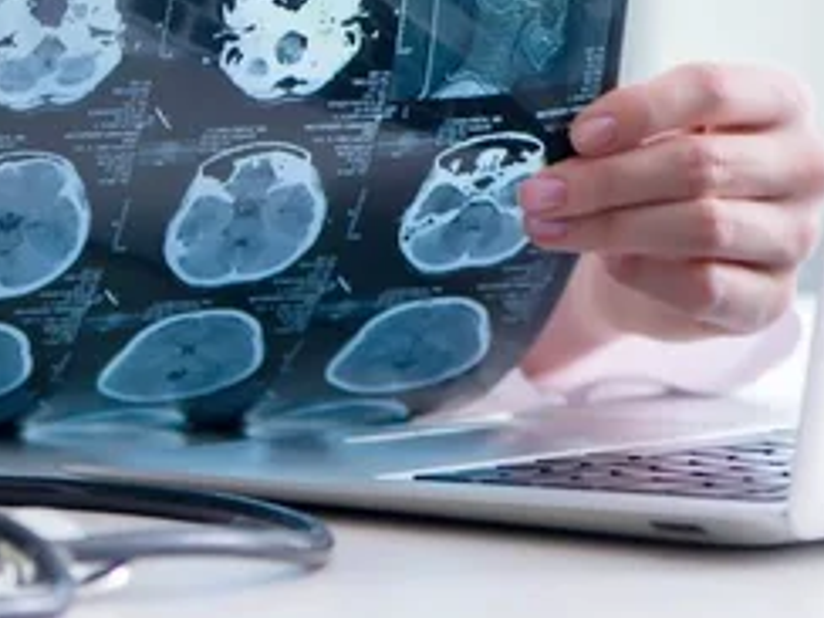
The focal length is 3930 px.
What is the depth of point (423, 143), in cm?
113.4
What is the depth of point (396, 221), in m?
1.151
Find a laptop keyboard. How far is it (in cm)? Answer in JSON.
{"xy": [653, 471], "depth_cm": 108.3}
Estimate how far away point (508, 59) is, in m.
1.128
